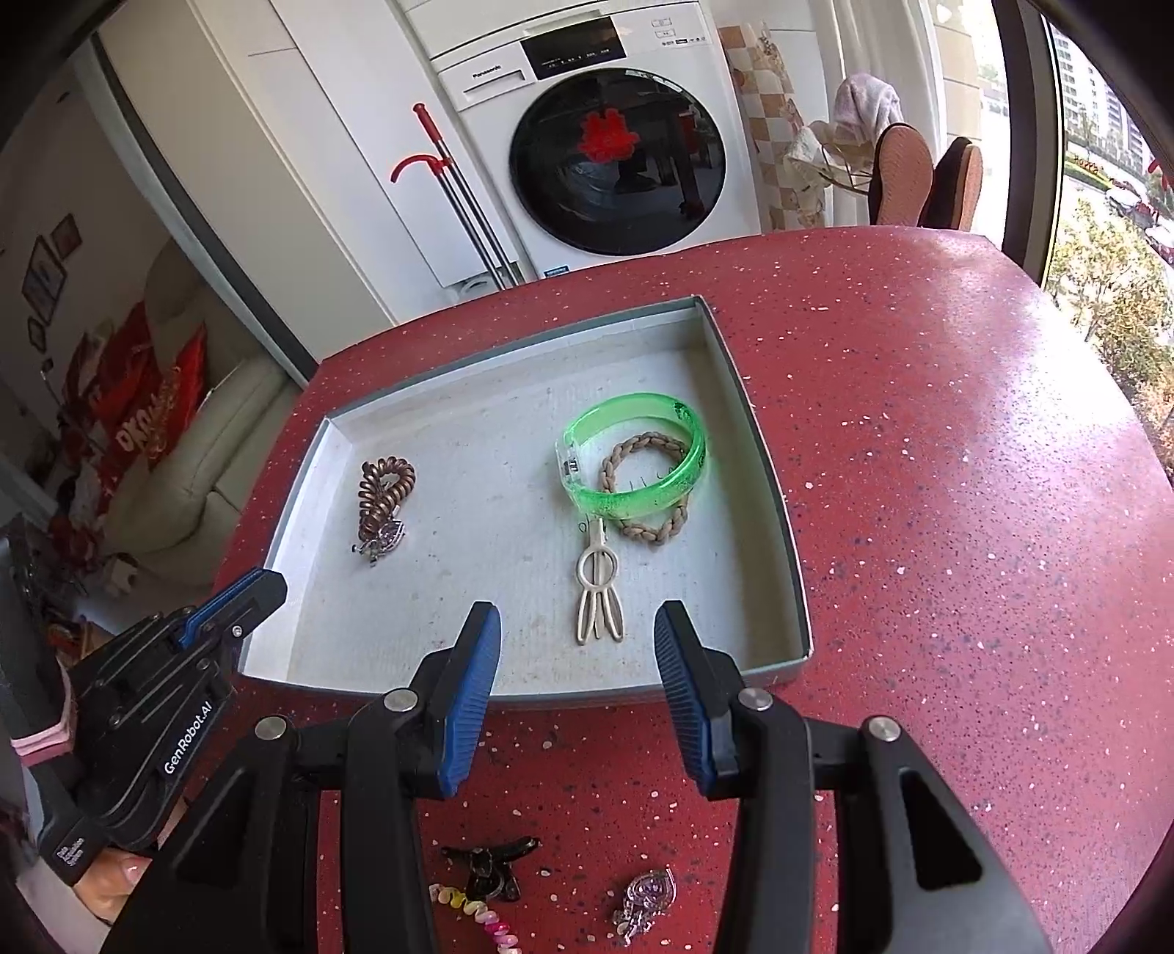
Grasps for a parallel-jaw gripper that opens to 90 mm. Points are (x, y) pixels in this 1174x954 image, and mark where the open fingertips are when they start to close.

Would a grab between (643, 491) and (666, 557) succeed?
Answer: Yes

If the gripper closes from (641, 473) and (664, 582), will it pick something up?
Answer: Yes

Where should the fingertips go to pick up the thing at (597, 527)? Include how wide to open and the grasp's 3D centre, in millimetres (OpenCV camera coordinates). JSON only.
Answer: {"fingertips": [[554, 498], [726, 465]], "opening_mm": 85, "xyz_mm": [30, -9, 212]}

